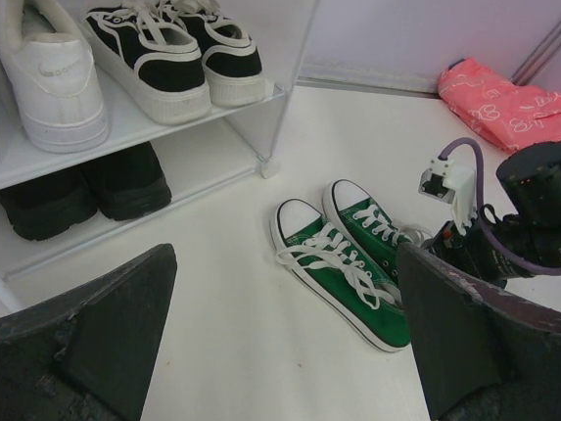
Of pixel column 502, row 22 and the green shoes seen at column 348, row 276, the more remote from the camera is pixel column 502, row 22.
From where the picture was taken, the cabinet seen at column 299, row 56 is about 0.466 metres away.
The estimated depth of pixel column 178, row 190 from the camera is 0.549 metres.
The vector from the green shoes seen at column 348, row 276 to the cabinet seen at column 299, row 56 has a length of 0.284 metres.
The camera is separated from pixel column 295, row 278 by 0.531 metres.
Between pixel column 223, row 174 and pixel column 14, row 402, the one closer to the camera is pixel column 14, row 402.
